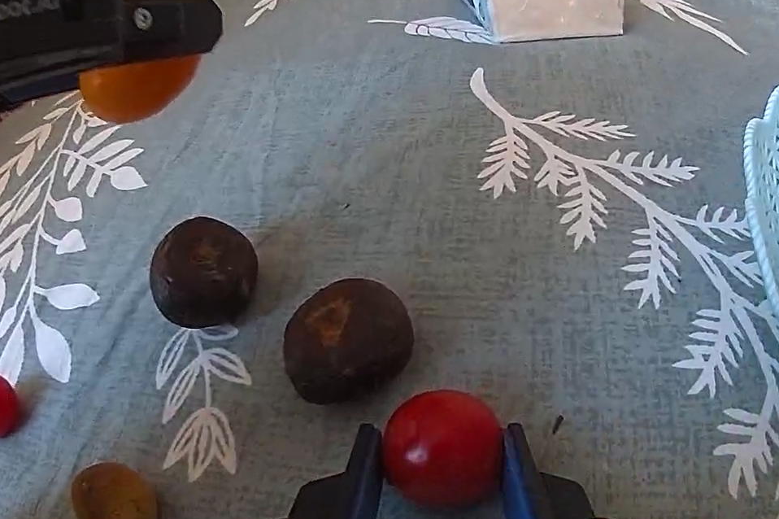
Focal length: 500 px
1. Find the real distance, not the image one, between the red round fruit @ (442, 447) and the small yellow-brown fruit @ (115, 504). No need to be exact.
Roughly 94mm.
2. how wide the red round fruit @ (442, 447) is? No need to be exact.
Something like 28mm.
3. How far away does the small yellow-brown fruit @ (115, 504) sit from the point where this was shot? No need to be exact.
The small yellow-brown fruit @ (115, 504) sits about 112mm away.
